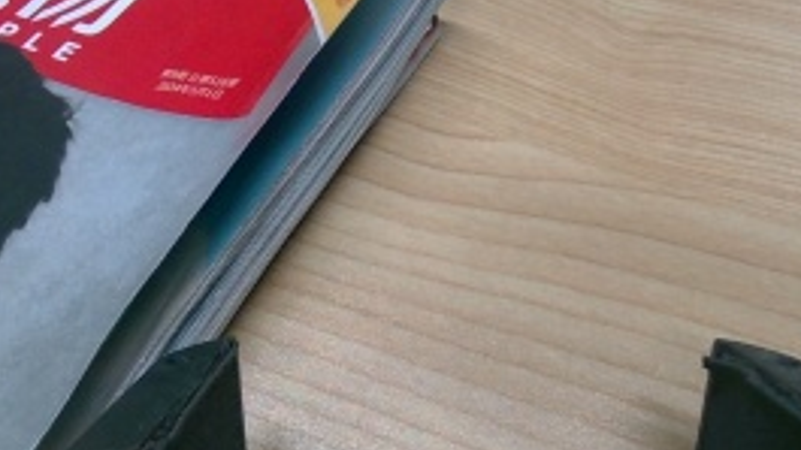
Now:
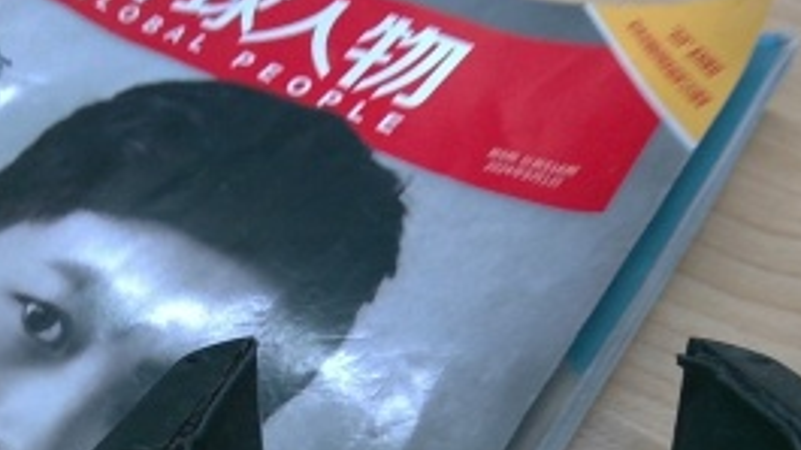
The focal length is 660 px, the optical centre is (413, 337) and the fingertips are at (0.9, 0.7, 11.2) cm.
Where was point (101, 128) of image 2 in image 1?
out of view
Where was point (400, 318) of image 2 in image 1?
[49, 240]
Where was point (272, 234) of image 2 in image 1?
out of view
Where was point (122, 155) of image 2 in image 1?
out of view
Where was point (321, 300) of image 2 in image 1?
out of view
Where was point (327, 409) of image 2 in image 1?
out of view
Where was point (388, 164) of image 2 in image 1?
[59, 91]
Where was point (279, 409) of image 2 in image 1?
out of view
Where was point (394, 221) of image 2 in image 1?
[57, 146]
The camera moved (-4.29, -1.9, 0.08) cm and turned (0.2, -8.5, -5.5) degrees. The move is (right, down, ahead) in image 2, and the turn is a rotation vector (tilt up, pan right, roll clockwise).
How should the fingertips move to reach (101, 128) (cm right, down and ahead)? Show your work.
Match in image 1: out of view, so can't triangulate
Depth ≈ 16.3 cm
Right of the camera = (x − centre x) × depth / focal length = (101 − 413) × 16.3 / 660 = -7.7 cm
Down from the camera = (y − centre y) × depth / focal length = (128 − 337) × 16.3 / 660 = -5.2 cm
Offset = (right, down, depth) − fingertips = (-7.7, -5.2, 16.3) − (0.9, 0.7, 11.2) = (-8.6, -5.9, 5.1) cm
Would closing now pinch that exact spot? no
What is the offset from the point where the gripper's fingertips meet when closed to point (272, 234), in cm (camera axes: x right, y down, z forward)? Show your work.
Match in image 1: out of view, so can't triangulate
Depth ≈ 14.0 cm
Right of the camera = (x − centre x) × depth / focal length = (272 − 413) × 14.0 / 660 = -3.0 cm
Down from the camera = (y − centre y) × depth / focal length = (234 − 337) × 14.0 / 660 = -2.2 cm
Offset = (right, down, depth) − fingertips = (-3.0, -2.2, 14.0) − (0.9, 0.7, 11.2) = (-3.9, -2.9, 2.8) cm
Would closing now pinch that exact spot? no
